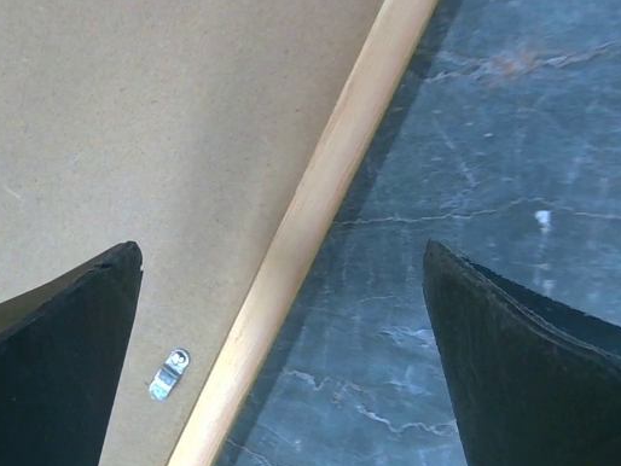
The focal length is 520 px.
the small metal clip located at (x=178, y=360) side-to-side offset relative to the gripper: Left: 4.1 cm.
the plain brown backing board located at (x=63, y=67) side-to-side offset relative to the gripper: Left: 8.7 cm.
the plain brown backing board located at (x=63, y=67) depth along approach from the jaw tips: 8.8 cm.
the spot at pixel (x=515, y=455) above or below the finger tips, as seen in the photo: Below.
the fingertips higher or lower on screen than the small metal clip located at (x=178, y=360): Higher.
